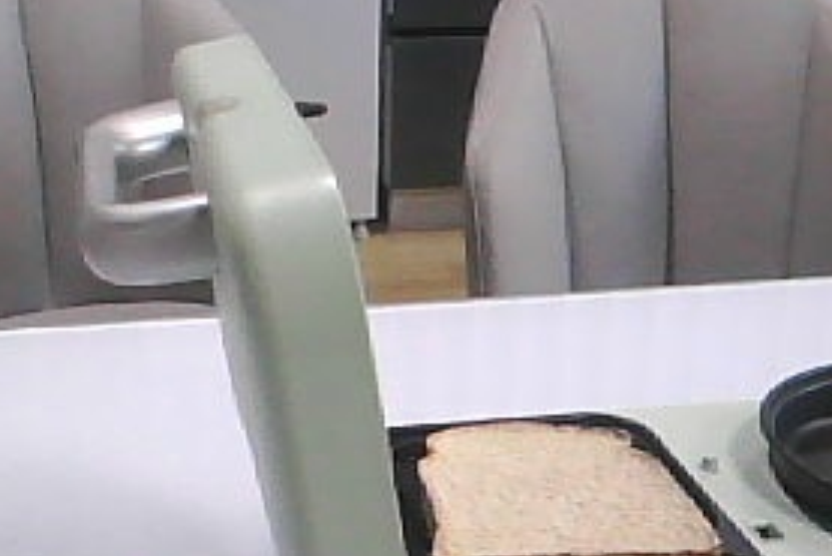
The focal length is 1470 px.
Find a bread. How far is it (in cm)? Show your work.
Pixel: (545, 509)
Edge pixels: (431, 506), (695, 506)
Size in the image = 695 - 431 = 264 px
Real size ≈ 10.1 cm
Distance from the camera = focal length × real size / size in the image = 1470 × 10.1 / 264 = 56.2 cm
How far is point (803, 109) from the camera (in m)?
1.460
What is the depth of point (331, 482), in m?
0.369
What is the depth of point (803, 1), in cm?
147.0
